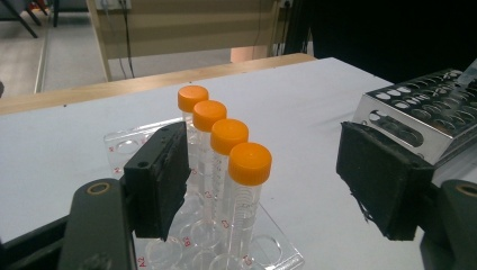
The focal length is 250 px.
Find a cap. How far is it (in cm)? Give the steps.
Location: (251, 156)
Endpoints: (228, 164), (270, 164)
Span in pixels = 270 - 228 = 42 px
Actual span ~ 2.0 cm
Depth = focal length * actual span / span in pixels = 250 * 2.0 / 42 = 11.9 cm
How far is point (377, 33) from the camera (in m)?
1.10
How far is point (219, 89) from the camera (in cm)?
44.0
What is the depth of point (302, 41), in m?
1.53
